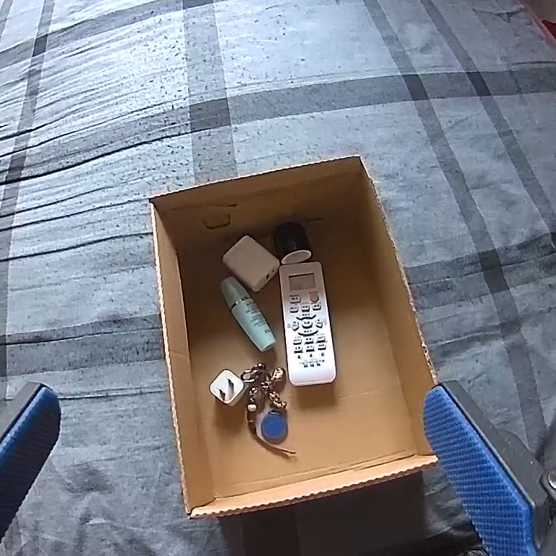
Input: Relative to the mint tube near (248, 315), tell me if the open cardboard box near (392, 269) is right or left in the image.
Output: Right
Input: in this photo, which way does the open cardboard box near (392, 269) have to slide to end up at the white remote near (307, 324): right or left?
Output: Left
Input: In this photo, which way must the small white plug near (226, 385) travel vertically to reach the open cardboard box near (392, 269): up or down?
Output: Up
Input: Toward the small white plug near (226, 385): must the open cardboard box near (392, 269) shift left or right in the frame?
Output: Left
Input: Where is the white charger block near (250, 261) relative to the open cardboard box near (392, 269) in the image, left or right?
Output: Left
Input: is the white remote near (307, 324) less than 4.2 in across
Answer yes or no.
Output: Yes
